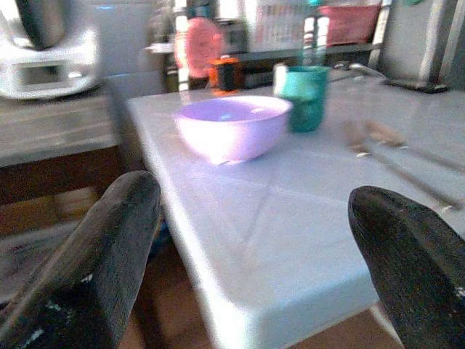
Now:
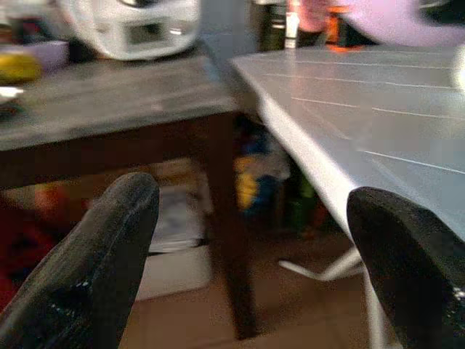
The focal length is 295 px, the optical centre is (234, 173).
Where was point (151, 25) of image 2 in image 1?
[49, 67]
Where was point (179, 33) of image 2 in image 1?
[78, 75]
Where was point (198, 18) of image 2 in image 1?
[97, 62]
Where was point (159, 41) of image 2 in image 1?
[57, 82]
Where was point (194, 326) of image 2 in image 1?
out of view
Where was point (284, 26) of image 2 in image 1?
[176, 72]
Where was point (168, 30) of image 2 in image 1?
[67, 72]
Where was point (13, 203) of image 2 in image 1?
out of view
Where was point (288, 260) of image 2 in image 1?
hidden
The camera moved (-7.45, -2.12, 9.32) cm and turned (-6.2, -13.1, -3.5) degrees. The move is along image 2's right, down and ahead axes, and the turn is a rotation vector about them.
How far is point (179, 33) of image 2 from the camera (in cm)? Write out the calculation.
In image 1: (78, 75)
Lens distortion: small
Corrected for the turn = (78, 75) rotated by (6.2, 13.1, 3.5) degrees = (158, 41)
Shift in x = 158 - 179 = -21 px
Pixels from centre = 158 - 234 = -76 px
Depth = (focal length * move right - pixels from centre * move ahead) / shift = (295 * (-7.45) - (-76) * 9.32) / (-21) = (-2197.75 - (-708.32)) / (-21) = -1489.43 / (-21) = 70.9 cm
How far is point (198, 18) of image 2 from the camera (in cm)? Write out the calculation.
In image 1: (97, 62)
Lens distortion: small
Corrected for the turn = (97, 62) rotated by (6.2, 13.1, 3.5) degrees = (175, 28)
Shift in x = 175 - 198 = -23 px
Pixels from centre = 175 - 234 = -59 px
Depth = (focal length * move right - pixels from centre * move ahead) / shift = (295 * (-7.45) - (-59) * 9.32) / (-23) = (-2197.75 - (-549.88)) / (-23) = -1647.87 / (-23) = 71.6 cm
